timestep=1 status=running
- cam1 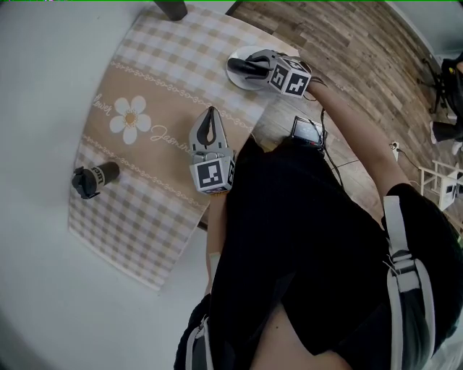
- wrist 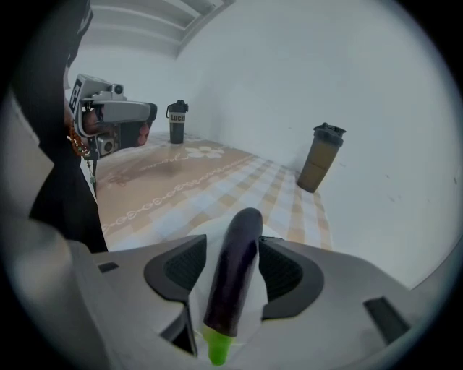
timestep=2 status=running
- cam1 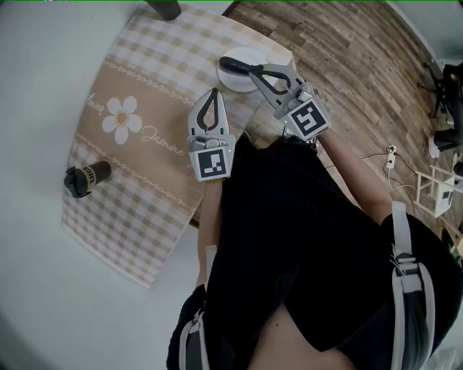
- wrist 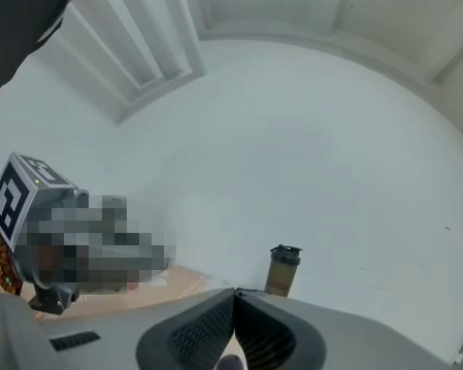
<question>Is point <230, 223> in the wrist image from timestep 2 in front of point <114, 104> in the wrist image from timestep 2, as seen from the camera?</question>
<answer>yes</answer>
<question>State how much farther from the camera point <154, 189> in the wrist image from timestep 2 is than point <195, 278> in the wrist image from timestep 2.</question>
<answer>9.4 inches</answer>
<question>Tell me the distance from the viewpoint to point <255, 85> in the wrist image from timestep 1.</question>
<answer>17.0 inches</answer>
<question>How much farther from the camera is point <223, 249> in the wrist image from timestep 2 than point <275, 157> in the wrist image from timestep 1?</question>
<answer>3.7 inches</answer>
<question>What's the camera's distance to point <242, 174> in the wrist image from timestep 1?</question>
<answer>13.2 inches</answer>
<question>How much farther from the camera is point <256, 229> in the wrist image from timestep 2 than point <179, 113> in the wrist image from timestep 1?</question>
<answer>7.2 inches</answer>
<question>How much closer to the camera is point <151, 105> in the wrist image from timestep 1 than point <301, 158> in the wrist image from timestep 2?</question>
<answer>23.3 inches</answer>
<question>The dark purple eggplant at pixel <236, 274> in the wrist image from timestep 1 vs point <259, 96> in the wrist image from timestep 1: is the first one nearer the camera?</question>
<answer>yes</answer>
